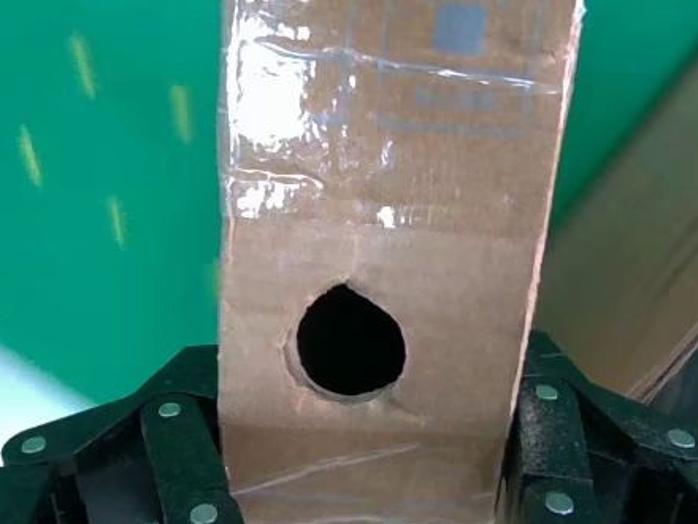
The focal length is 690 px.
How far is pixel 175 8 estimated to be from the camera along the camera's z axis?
37.9 cm

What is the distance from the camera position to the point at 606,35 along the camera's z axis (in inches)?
14.02

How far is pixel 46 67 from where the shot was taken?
39.4 centimetres

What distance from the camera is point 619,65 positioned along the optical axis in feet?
1.176

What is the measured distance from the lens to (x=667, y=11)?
352 millimetres

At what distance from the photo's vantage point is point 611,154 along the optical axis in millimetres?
369
